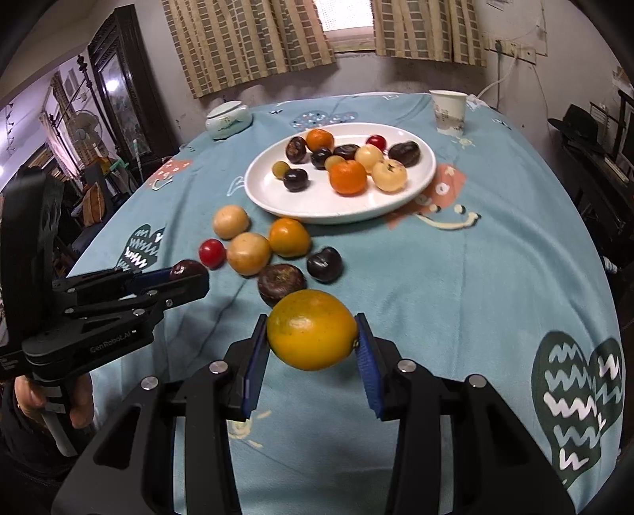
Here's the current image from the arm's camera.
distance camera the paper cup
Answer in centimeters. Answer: About 31.2 centimetres from the camera.
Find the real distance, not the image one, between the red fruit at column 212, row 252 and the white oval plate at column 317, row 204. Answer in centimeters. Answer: Somewhere around 13.3 centimetres.
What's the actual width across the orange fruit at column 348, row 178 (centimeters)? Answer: Somewhere near 4.3 centimetres.
